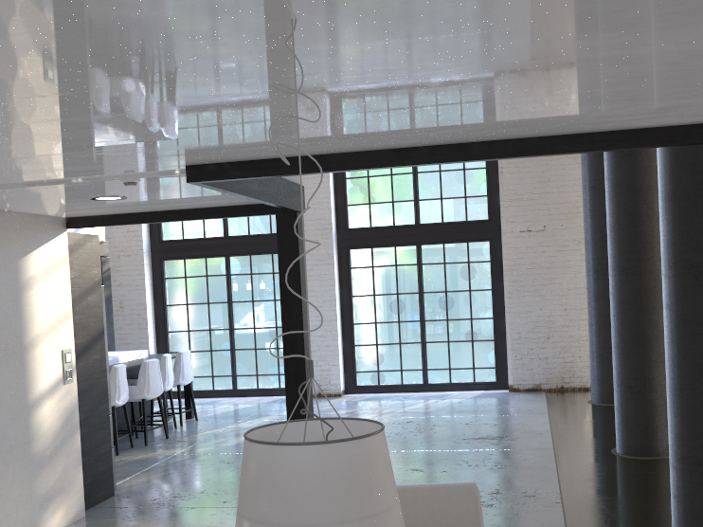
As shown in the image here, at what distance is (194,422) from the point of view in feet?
35.3

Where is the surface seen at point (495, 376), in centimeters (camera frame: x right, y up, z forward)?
(213, -167, 1227)

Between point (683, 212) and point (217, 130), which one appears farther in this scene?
point (683, 212)

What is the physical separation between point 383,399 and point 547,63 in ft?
32.1

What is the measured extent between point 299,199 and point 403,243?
6.70 metres

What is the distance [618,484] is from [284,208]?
336 cm

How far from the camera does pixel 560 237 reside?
467 inches

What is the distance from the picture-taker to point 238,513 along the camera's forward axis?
188cm

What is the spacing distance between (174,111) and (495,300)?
9835 mm

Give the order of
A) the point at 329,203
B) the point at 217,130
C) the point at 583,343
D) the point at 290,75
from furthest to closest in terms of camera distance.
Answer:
the point at 329,203
the point at 583,343
the point at 217,130
the point at 290,75

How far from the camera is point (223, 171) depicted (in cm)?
408

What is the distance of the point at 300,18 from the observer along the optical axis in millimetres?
1965

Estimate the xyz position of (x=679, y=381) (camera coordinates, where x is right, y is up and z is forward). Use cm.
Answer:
(176, -63, 444)

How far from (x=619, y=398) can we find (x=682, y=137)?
432 centimetres

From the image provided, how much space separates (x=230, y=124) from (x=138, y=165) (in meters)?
1.04

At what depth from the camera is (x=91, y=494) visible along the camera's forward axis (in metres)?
6.66

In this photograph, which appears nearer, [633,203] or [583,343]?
[633,203]

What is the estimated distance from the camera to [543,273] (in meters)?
11.9

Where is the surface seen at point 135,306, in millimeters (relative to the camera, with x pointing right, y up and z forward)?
(-3375, -678, 13175)

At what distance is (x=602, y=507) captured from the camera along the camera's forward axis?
19.1 feet

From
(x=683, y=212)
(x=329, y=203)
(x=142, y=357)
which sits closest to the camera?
(x=683, y=212)

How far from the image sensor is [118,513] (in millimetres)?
6423

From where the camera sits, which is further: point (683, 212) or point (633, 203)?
point (633, 203)
